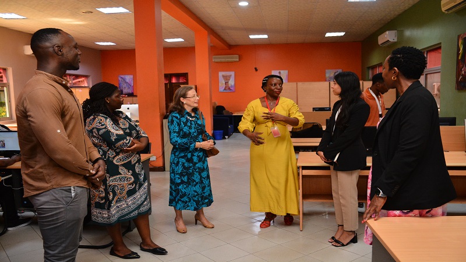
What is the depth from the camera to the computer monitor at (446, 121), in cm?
580.9
